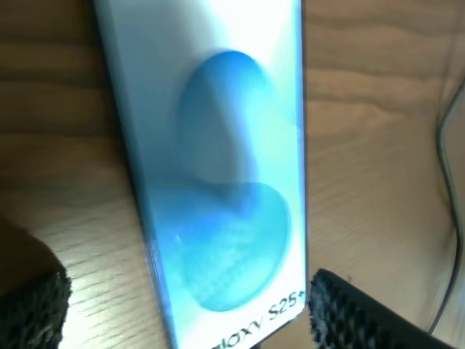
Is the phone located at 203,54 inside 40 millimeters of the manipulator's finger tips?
No

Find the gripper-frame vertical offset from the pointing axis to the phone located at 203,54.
63 millimeters up

